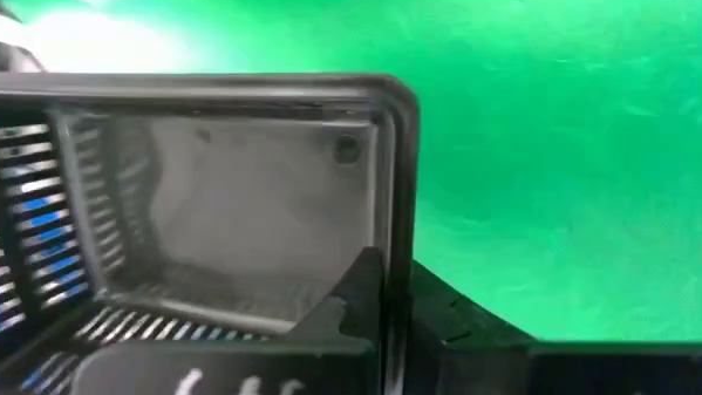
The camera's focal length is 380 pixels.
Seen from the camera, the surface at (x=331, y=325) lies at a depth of 62 mm.
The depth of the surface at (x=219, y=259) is 177 mm.
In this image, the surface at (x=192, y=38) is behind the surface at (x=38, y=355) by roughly 84 mm.
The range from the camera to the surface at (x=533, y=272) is 163 mm.
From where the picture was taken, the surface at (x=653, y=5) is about 111 mm away.
